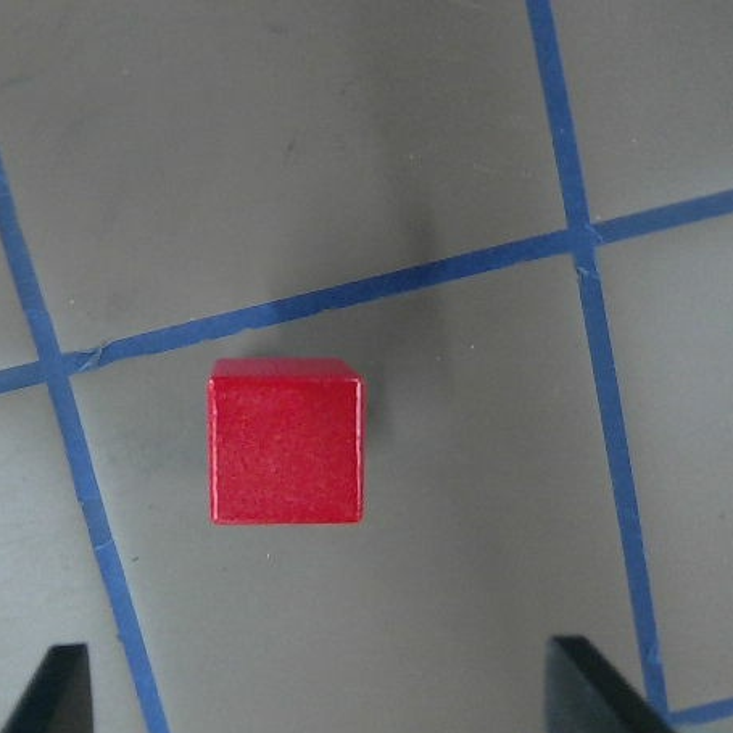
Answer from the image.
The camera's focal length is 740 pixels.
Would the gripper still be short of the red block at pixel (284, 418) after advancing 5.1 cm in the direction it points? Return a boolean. true
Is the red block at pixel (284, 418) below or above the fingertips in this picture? above
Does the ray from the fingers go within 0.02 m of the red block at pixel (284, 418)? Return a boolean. false
